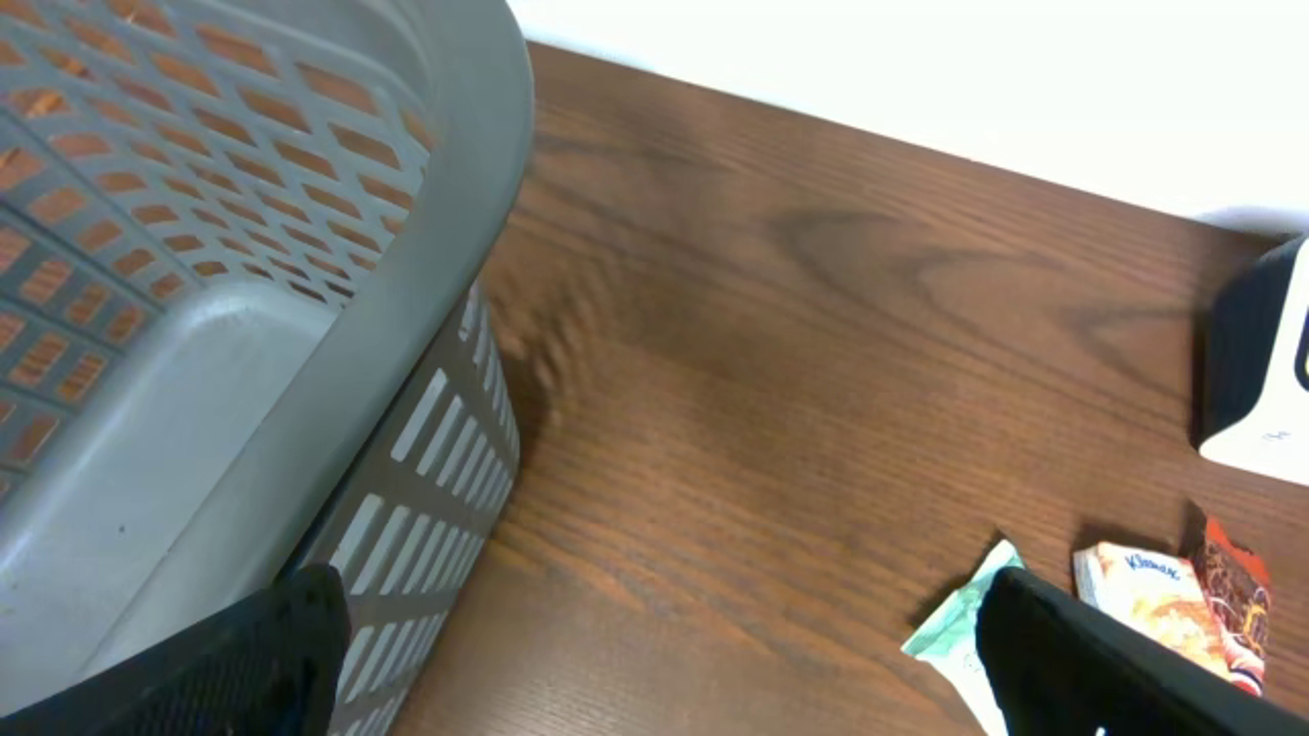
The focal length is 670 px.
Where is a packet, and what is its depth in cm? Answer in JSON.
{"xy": [1230, 565], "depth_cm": 34.8}
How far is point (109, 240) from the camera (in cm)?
32.6
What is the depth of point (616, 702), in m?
0.342
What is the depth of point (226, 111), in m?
0.240
